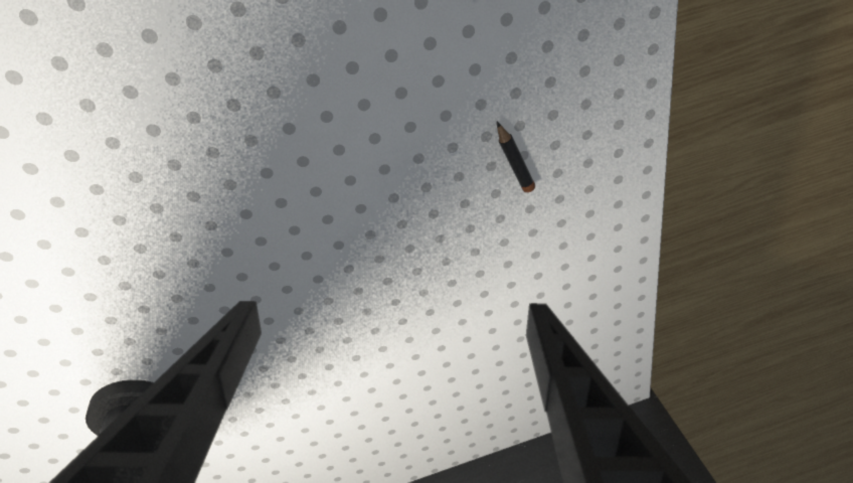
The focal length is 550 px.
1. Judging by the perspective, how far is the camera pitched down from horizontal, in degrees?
51 deg
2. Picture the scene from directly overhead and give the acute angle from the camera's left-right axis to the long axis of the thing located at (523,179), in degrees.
62 deg
